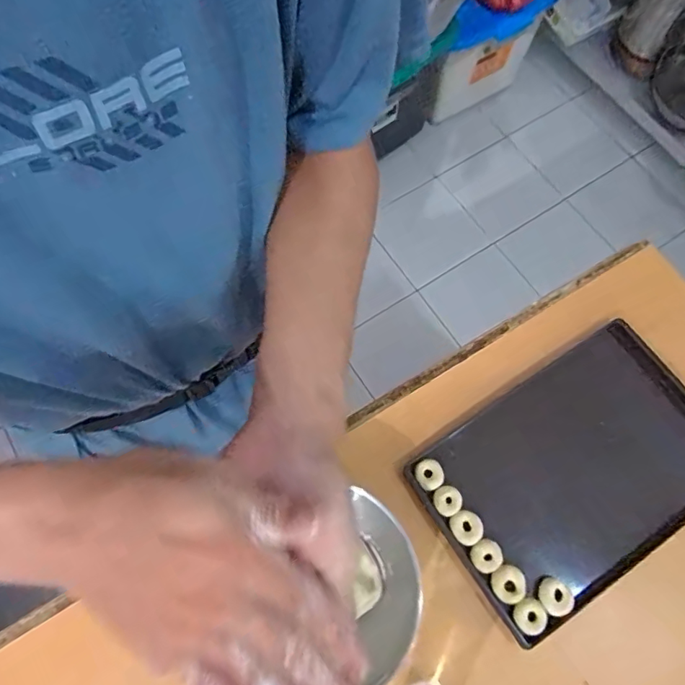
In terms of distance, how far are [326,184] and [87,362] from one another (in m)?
0.193

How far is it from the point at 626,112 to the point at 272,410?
5.974ft

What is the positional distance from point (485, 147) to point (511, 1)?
46.7 cm

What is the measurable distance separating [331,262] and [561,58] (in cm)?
176.6

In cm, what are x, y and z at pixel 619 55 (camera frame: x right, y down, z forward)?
(89.6, -92.6, 161.9)

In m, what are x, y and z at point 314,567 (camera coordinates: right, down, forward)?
(-0.014, 0.114, 0.252)

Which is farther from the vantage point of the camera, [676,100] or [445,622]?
[676,100]

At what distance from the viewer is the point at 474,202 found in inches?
71.30

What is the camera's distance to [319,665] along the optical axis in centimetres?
23.7

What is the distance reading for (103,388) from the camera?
0.333 meters

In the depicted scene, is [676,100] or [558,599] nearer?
[558,599]

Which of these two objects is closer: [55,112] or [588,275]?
[55,112]

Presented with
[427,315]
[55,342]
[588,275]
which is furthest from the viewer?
[427,315]

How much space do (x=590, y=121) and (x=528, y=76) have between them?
26.1 centimetres

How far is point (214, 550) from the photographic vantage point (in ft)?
0.751

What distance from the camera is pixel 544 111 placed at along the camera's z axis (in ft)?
5.629

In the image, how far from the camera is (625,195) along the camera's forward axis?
167.1 centimetres

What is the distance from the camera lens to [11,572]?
0.234 meters

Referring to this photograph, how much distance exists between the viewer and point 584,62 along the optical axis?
164.7 cm

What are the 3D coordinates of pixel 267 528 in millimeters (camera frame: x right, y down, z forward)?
(-36, 90, 243)

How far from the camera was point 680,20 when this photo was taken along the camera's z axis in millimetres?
1468

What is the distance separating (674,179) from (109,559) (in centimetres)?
188.1

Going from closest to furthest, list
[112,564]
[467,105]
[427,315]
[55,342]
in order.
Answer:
[112,564] < [55,342] < [427,315] < [467,105]
